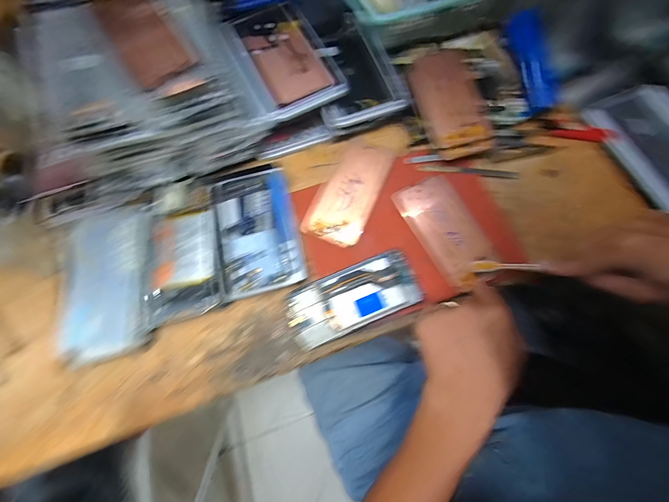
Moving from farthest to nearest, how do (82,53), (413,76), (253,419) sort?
(253,419), (413,76), (82,53)

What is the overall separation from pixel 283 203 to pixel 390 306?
0.633ft

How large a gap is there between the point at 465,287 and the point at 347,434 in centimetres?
29.9

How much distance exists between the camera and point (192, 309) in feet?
1.127

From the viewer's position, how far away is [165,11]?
307 millimetres

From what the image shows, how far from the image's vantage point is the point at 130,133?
0.312m

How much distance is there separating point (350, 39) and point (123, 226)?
1.291ft

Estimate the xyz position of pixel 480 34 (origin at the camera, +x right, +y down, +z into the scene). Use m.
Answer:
(0.210, -0.313, 0.420)

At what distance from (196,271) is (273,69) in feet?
0.899

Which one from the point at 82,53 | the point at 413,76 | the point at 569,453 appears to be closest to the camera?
the point at 569,453

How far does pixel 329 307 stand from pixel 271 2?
0.414 metres

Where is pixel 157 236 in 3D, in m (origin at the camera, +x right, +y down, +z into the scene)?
(-0.224, -0.018, 0.369)

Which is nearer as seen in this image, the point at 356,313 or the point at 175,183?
the point at 356,313

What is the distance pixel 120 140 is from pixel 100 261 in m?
0.151

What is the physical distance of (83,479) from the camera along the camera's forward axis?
0.478 metres

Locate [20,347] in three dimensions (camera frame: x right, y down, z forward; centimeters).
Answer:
(-39.5, 12.2, 36.5)

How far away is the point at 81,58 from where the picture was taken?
0.305 meters

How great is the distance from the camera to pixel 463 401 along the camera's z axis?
0.254m

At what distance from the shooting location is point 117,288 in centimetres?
34.7

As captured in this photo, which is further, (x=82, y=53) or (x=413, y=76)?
(x=413, y=76)

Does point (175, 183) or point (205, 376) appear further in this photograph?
point (175, 183)

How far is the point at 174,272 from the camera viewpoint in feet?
1.160

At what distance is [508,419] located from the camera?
33.9 cm
